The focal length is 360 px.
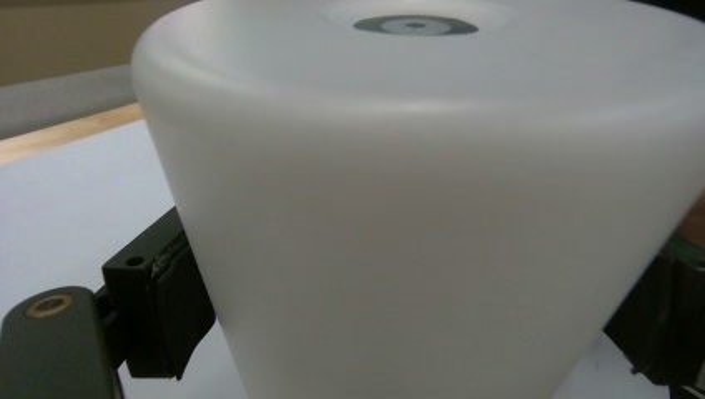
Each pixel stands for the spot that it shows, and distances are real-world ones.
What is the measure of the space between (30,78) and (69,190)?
134.6cm

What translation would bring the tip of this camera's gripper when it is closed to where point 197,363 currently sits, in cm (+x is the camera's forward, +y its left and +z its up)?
(7.7, 9.2, -7.9)

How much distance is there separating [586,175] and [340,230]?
3.0cm

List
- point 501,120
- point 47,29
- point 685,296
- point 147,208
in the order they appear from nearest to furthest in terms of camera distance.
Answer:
point 501,120
point 685,296
point 147,208
point 47,29

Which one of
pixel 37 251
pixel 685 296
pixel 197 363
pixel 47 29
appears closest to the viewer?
pixel 685 296

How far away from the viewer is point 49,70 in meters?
1.262

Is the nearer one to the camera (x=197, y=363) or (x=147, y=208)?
(x=197, y=363)

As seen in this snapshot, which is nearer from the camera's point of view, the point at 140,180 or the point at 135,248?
the point at 135,248

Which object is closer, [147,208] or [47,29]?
[147,208]

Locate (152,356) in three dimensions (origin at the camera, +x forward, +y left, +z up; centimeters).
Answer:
(7.3, 4.1, -3.2)

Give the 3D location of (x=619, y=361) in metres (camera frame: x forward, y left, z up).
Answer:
(0.213, -0.159, -0.096)

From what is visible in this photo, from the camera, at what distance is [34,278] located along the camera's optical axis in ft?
0.735

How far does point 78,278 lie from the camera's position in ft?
0.744

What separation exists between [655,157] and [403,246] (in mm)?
31

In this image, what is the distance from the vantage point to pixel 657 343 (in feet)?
0.234

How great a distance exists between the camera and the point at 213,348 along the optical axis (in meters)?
0.198

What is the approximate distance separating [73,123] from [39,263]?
253 mm

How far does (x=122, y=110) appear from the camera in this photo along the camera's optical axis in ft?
1.476

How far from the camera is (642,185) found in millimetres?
43

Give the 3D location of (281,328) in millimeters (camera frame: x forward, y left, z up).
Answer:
(61, 12, -22)

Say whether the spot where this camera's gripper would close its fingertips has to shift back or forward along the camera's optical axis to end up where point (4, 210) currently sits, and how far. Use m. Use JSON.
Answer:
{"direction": "forward", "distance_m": 0.155}

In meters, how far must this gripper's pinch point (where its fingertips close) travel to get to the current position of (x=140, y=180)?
0.279

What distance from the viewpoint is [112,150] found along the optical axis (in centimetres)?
34.6

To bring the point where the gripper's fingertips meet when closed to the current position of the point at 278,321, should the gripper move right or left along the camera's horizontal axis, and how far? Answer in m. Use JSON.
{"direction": "left", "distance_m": 0.022}

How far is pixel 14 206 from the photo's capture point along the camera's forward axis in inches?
10.73

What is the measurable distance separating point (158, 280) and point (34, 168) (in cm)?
34.4

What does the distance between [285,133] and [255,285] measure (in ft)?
0.091
